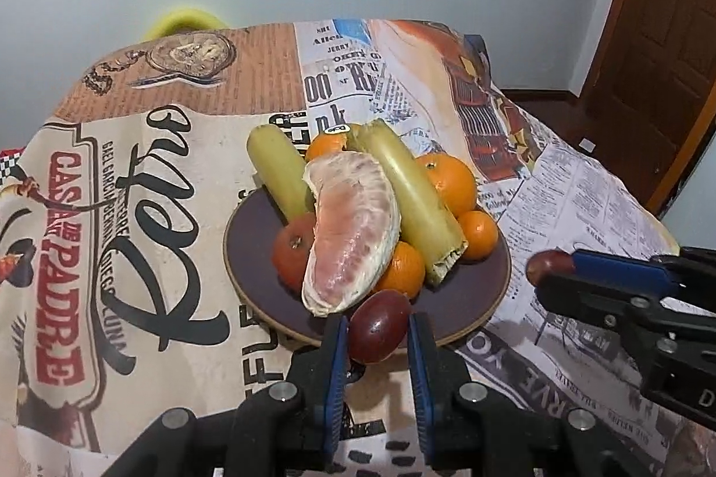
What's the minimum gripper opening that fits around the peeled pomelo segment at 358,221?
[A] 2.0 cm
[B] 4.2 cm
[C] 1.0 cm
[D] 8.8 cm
B
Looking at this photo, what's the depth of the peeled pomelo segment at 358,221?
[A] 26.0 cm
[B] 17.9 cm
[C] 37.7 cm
B
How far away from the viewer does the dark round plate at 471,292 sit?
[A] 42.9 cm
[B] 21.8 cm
B
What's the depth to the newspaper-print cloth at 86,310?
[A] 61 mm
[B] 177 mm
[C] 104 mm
B
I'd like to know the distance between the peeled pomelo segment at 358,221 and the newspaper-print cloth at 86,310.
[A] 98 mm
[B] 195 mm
B
